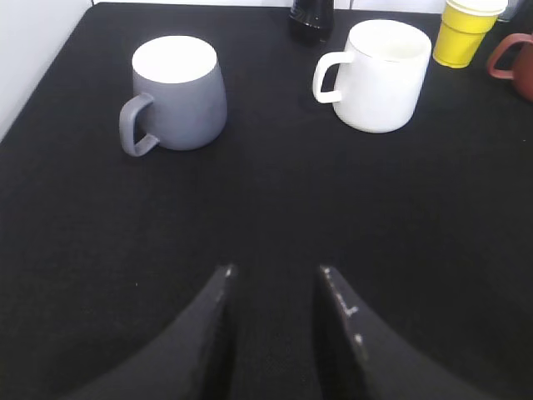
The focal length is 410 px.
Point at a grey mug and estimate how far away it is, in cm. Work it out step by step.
Position in the image: (176, 93)
Endpoints: (163, 37), (177, 150)
Span in pixels = √((177 - 163)² + (150 - 37)²) = 114 px
Actual span ≈ 10.3 cm
Distance = focal length × actual span / span in pixels = 410 × 10.3 / 114 = 37.0 cm
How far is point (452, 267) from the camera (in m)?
0.325
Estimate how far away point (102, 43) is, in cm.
53.7
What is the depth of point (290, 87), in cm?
48.6
